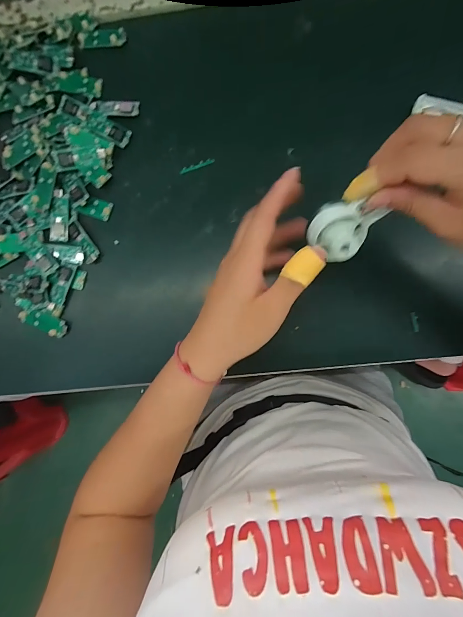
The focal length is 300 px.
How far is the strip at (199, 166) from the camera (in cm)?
31.4
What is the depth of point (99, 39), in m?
0.32
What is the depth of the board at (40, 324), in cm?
31.3
